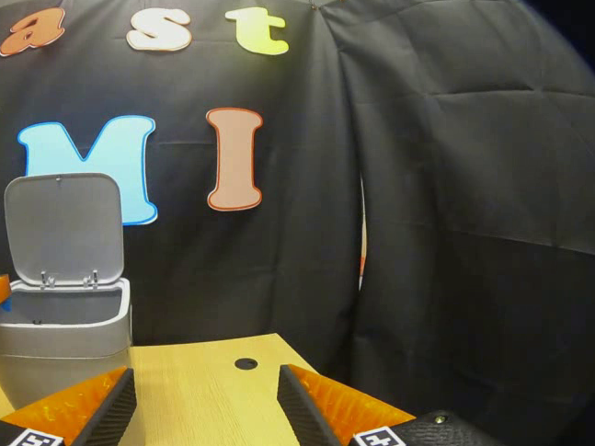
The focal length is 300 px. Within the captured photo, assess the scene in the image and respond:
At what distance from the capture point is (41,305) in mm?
312

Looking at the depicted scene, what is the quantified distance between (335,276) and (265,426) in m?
0.482

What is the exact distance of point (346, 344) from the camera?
2.704 ft

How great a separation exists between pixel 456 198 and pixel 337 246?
0.351 meters

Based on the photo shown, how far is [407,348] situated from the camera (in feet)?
2.149

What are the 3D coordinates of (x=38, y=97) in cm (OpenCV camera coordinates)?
(-59.1, -38.9, 44.8)

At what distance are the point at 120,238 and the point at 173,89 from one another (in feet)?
1.596

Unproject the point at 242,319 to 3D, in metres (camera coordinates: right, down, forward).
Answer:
(-0.149, 0.316, 0.794)

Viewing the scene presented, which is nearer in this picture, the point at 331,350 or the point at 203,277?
the point at 203,277

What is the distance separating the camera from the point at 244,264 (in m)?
0.777

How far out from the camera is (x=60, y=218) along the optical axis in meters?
0.319

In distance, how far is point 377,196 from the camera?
72.5 cm

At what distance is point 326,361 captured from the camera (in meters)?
0.827

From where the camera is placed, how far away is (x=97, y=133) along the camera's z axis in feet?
1.746

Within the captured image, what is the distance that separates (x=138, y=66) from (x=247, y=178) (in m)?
0.453

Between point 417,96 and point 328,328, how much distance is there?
2.438 ft

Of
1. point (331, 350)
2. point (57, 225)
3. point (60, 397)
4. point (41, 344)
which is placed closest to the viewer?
point (60, 397)

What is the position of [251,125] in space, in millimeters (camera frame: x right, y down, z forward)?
(-106, -291, 730)

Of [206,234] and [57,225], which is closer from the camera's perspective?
[57,225]

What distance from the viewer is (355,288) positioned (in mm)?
798

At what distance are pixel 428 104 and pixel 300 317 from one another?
0.730 m

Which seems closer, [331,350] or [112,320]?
[112,320]

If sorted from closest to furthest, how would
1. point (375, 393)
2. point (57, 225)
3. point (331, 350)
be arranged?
1. point (57, 225)
2. point (375, 393)
3. point (331, 350)
